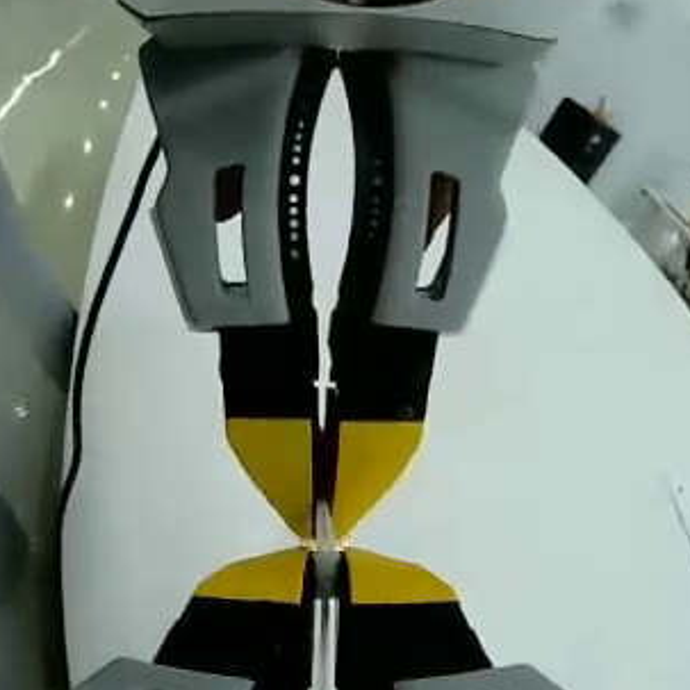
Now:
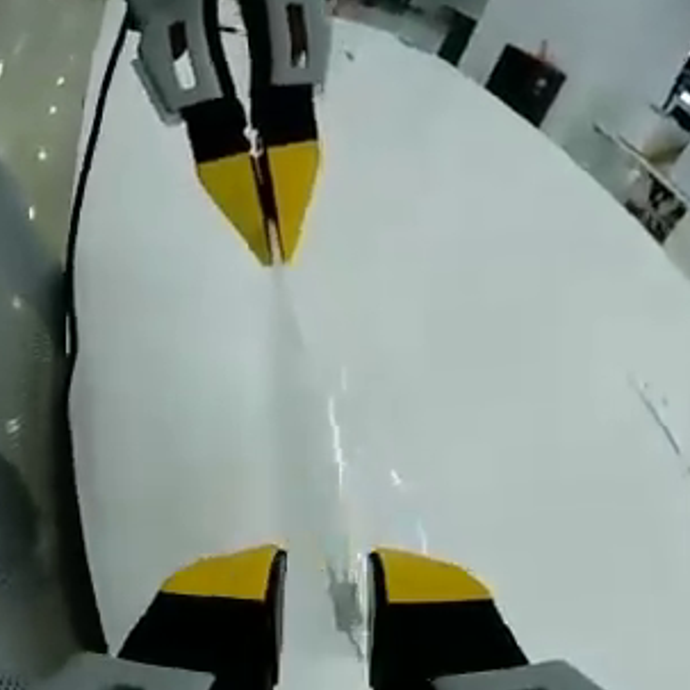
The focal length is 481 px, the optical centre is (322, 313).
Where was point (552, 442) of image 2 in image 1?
[571, 547]
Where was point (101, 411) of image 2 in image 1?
[93, 473]
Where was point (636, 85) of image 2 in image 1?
[687, 150]
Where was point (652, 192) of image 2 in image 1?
[689, 258]
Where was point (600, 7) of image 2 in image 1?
[660, 68]
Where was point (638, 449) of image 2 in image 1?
[656, 554]
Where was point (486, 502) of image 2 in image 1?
[494, 611]
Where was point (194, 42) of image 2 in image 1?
moved
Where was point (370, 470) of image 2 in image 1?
hidden
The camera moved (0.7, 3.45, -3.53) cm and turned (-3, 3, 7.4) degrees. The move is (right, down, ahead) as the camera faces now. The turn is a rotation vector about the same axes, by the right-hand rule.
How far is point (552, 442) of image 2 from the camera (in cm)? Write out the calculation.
Same point in image 1: (571, 547)
Lens distortion: too large to triangulate
Estimated depth ≈ 38.1 cm
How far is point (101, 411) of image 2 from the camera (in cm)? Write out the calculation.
Same point in image 1: (93, 473)
Lens distortion: too large to triangulate
Estimated depth ≈ 27.6 cm
